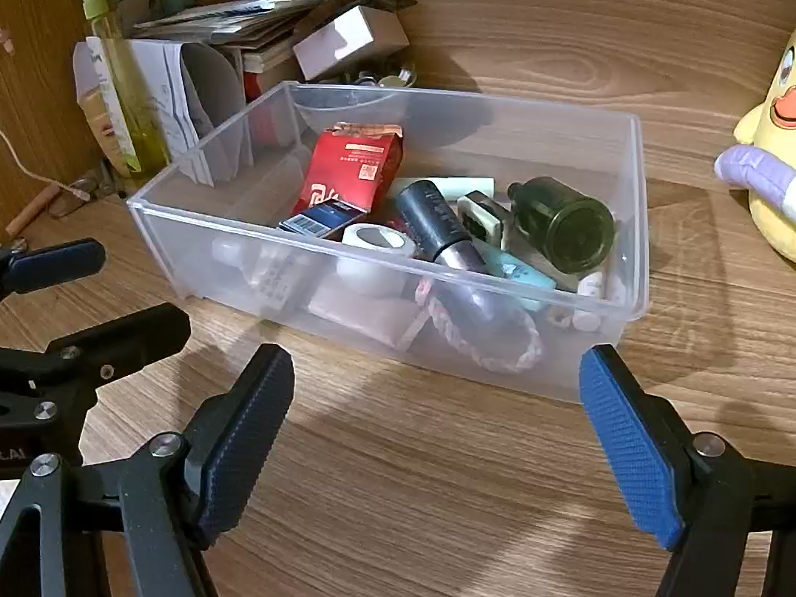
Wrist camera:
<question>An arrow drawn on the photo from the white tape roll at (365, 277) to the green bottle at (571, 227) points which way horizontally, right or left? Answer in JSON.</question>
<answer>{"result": "right"}</answer>
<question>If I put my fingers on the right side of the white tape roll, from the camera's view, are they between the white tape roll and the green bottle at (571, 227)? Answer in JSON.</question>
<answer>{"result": "yes"}</answer>
